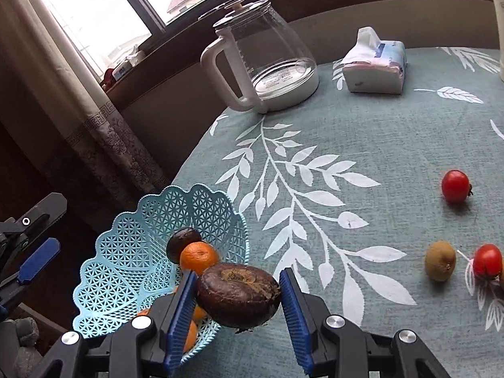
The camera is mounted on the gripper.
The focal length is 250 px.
depth at the small brownish-yellow round fruit at 440,254: 129 mm
the brown fruit at 239,295 - width: 37 mm
the brown fruit at 239,295 distance from the blue basket at 130,270: 235 mm
front-most of the blue basket at 130,270, the brown fruit at 239,295: the brown fruit
